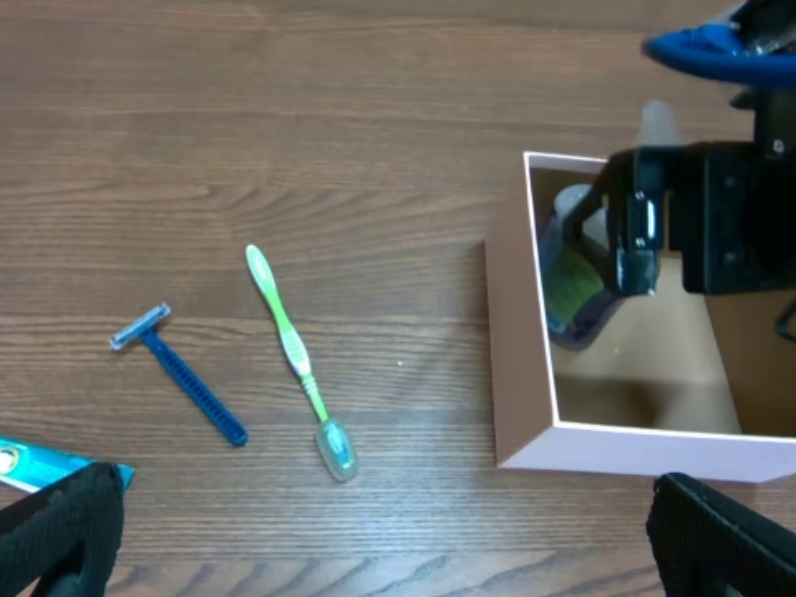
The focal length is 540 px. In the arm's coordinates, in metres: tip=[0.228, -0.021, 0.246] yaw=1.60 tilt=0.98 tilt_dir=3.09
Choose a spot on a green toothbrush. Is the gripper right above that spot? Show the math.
Green toothbrush: at (330, 438)
Going straight down, the gripper lands at: (337, 569)
Offset right in the picture ≈ -0.008 m
Offset up in the picture ≈ 0.073 m
Picture right, in the arm's axes = (cos(yaw), sin(yaw)) = (cos(1.60), sin(1.60)) = (-0.029, 1.000)
Picture up, in the arm's axes = (-sin(yaw), cos(yaw)) = (-1.000, -0.029)
Move = offset right × picture right + offset up × picture up = -0.008 × (-0.029, 1.000) + 0.073 × (-1.000, -0.029) = (-0.073, -0.010) m
New position = tip + move = (0.228, -0.021) + (-0.073, -0.010) = (0.155, -0.031) m
Distance to move = √((-0.073)² + (-0.010)²) = 0.074 m
Lined up (within 0.02 m)? 0.074 ≥ 0.02, so no
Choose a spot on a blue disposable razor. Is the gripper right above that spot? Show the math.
Blue disposable razor: at (143, 329)
Going straight down, the gripper lands at: (337, 569)
Offset right in the picture ≈ -0.140 m
Offset up in the picture ≈ 0.145 m
Picture right, in the arm's axes = (cos(yaw), sin(yaw)) = (cos(1.60), sin(1.60)) = (-0.029, 1.000)
Picture up, in the arm's axes = (-sin(yaw), cos(yaw)) = (-1.000, -0.029)
Move = offset right × picture right + offset up × picture up = -0.140 × (-0.029, 1.000) + 0.145 × (-1.000, -0.029) = (-0.141, -0.144) m
New position = tip + move = (0.228, -0.021) + (-0.141, -0.144) = (0.087, -0.165) m
Distance to move = √((-0.141)² + (-0.144)²) = 0.202 m
Lined up (within 0.02 m)? 0.202 ≥ 0.02, so no
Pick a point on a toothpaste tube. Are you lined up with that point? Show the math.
Toothpaste tube: at (25, 465)
Going straight down, the gripper lands at: (337, 569)
Offset right in the picture ≈ -0.184 m
Offset up in the picture ≈ 0.050 m
Picture right, in the arm's axes = (cos(yaw), sin(yaw)) = (cos(1.60), sin(1.60)) = (-0.029, 1.000)
Picture up, in the arm's axes = (-sin(yaw), cos(yaw)) = (-1.000, -0.029)
Move = offset right × picture right + offset up × picture up = -0.184 × (-0.029, 1.000) + 0.050 × (-1.000, -0.029) = (-0.045, -0.185) m
New position = tip + move = (0.228, -0.021) + (-0.045, -0.185) = (0.183, -0.206) m
Distance to move = √((-0.045)² + (-0.185)²) = 0.190 m
Lined up (within 0.02 m)? 0.190 ≥ 0.02, so no
